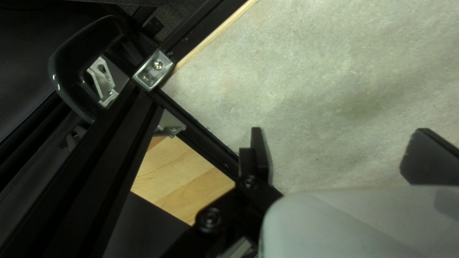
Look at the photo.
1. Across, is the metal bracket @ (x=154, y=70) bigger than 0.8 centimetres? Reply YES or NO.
YES
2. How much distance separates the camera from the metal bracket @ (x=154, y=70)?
around 230 millimetres
